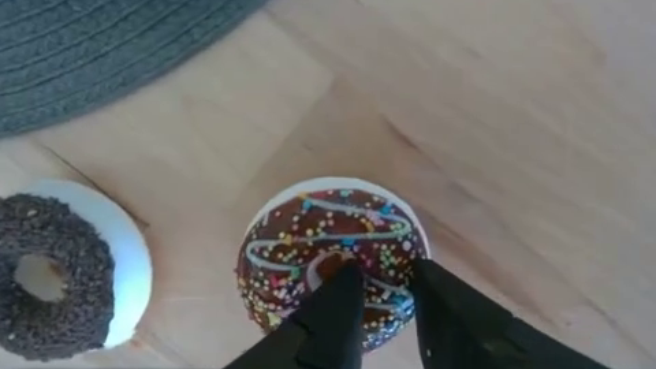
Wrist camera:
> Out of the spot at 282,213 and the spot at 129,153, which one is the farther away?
I'd go with the spot at 129,153.
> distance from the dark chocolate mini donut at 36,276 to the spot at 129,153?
1.6 inches
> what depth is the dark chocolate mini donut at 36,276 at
About 4.7 inches from the camera.
